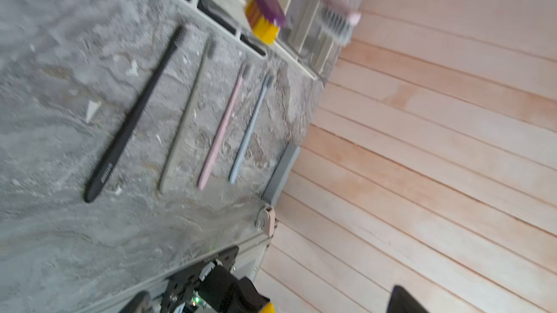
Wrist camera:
Operator: How far to go forward till I'm level with the purple toothbrush located at x=264, y=4? Report lengths in cm. No need to be exact. Number only.
Robot: 8
Operator: Up or down, and how much, to bring the fingers in line with the purple toothbrush located at x=264, y=4 in the wrist camera picture? Report lengths in cm. No need to be exact. Number only. Count down as positive.
Robot: -8
